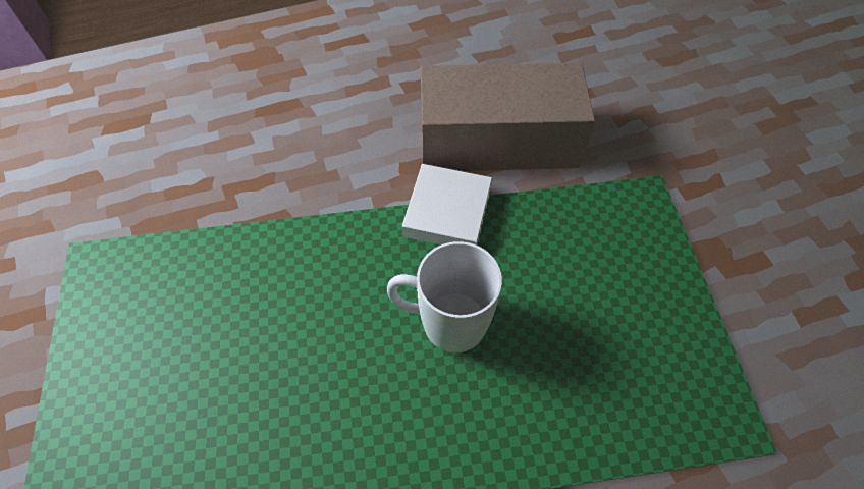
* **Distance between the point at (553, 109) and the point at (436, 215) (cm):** 17.7
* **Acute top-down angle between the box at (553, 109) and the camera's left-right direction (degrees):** 2
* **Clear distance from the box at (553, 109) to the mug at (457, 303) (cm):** 16.2
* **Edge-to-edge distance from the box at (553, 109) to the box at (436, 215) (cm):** 0.7
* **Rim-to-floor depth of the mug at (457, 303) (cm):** 9.6
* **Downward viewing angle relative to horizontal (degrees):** 59
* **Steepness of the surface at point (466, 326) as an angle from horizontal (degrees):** 89
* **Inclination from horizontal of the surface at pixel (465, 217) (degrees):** 0
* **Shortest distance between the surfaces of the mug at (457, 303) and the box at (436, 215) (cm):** 5.3
